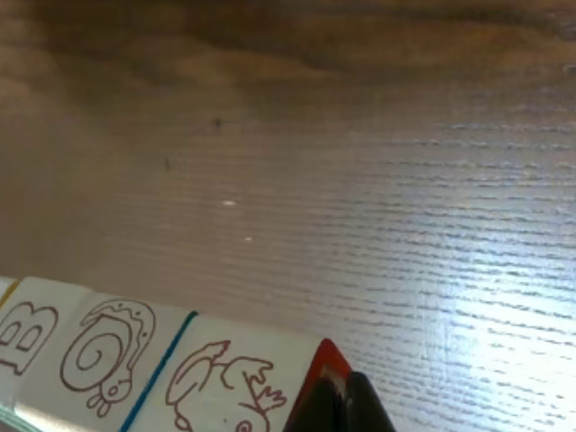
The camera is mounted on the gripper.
In this image, the depth of the spot at (118, 32) is roughly 26.2 centimetres.
The actual distance between the spot at (525, 32) and the spot at (332, 376) is close to 12.4 centimetres.
Along the camera's viewing axis, the spot at (332, 376) is 10.3 centimetres out.
